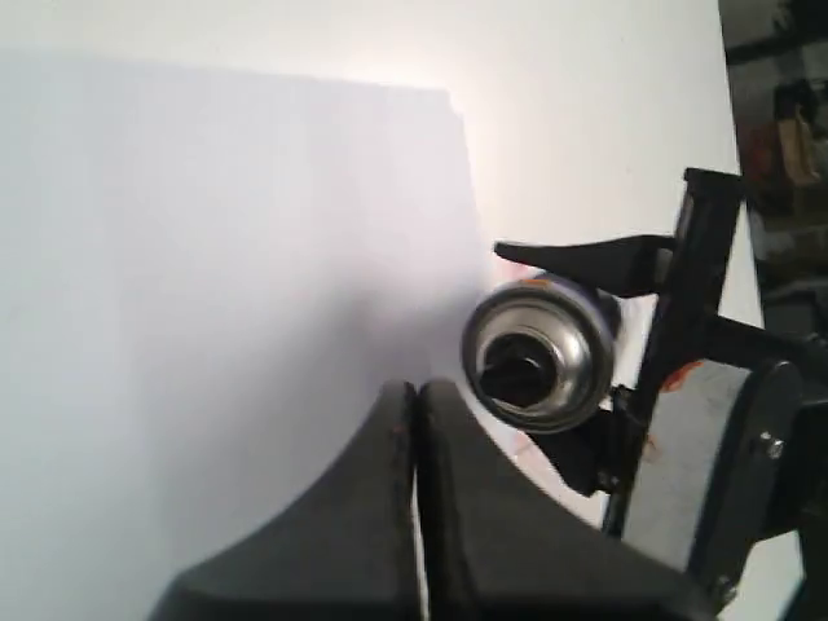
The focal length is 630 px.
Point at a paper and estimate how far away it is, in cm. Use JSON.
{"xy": [237, 251], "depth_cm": 26.0}
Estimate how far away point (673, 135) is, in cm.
59.6
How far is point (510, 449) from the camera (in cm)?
37.8
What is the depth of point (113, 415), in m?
0.223
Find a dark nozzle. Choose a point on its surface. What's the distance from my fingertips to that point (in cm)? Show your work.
Where the fingertips would meet: pixel (421, 451), depth ≈ 12.0 cm
Dark nozzle: pixel (519, 375), depth ≈ 24.0 cm
Ahead = object depth - fingertip depth = 24.0 - 12.0 = 12.0 cm
Right of the fingertips ≈ 3.9 cm
Down from the fingertips ≈ 0.3 cm
Distance = sqrt(ahead^2 + right^2 + down^2) = sqrt(12.0^2 + 3.9^2 + 0.3^2) = 12.6 cm
